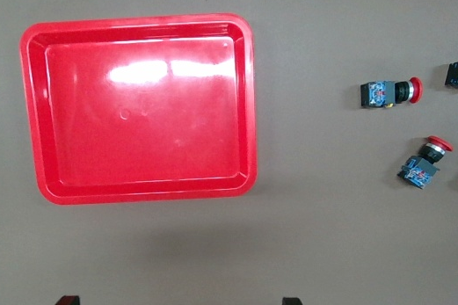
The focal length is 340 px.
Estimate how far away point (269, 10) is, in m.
0.498
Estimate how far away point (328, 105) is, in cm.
52.4
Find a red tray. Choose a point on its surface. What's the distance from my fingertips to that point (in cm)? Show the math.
Where the fingertips would meet: at (182, 304), depth ≈ 16.4 cm
Red tray: at (141, 113), depth ≈ 52.0 cm
Forward = object depth - fingertip depth = 52.0 - 16.4 = 35.6 cm
Right of the fingertips ≈ -8.4 cm
Down from the fingertips ≈ -15.6 cm
Distance = √(forward² + right² + down²) = √(35.6² + (-8.4)² + (-15.6)²) = 39.8 cm
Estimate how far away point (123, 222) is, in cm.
55.2
